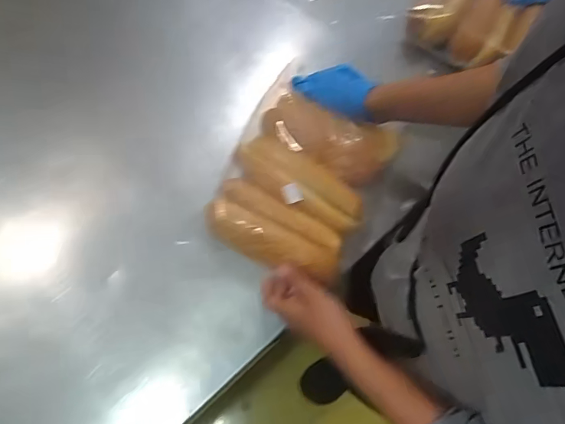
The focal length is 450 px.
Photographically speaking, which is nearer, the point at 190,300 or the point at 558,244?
the point at 558,244

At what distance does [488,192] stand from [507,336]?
8.8 cm

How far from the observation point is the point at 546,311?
0.765ft

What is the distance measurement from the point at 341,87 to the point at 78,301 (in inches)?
17.06

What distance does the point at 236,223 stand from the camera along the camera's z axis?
53.1cm

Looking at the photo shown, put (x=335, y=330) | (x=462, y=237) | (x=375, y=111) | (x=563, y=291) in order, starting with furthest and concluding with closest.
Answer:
1. (x=375, y=111)
2. (x=335, y=330)
3. (x=462, y=237)
4. (x=563, y=291)

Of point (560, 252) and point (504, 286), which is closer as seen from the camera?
point (560, 252)

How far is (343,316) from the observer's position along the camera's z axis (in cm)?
47.2

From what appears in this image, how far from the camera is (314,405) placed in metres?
1.315

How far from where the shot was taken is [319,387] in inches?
49.62

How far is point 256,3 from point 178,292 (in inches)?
19.76

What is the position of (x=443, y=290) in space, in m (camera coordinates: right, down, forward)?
(0.122, 0.059, 0.337)

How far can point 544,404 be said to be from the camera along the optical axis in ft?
0.787

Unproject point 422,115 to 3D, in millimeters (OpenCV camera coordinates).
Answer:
(172, -119, 547)

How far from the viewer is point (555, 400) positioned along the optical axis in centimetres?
23.3

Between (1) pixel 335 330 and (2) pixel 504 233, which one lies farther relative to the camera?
(1) pixel 335 330

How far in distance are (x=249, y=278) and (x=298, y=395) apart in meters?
0.892

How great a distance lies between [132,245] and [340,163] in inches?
11.22

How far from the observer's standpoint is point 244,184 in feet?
1.792

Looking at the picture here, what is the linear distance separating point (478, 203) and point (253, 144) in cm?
31.5

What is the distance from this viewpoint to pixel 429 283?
0.362m

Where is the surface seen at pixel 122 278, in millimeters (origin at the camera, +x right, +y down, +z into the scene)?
(-205, 85, 569)

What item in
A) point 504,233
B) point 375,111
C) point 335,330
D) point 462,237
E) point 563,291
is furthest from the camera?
point 375,111
